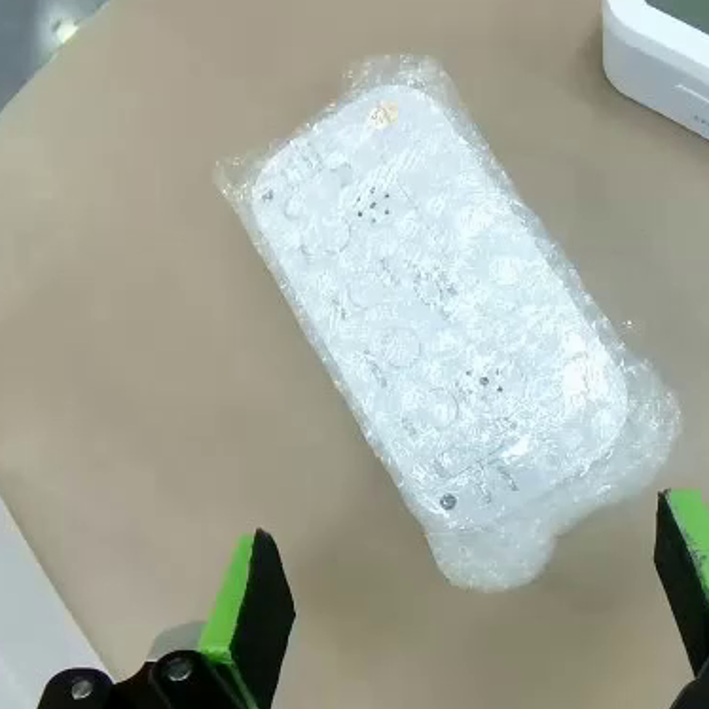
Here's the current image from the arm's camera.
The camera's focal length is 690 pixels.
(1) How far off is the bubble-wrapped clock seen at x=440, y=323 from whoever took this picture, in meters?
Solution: 0.198
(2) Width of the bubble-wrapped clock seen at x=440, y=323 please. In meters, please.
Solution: 0.076
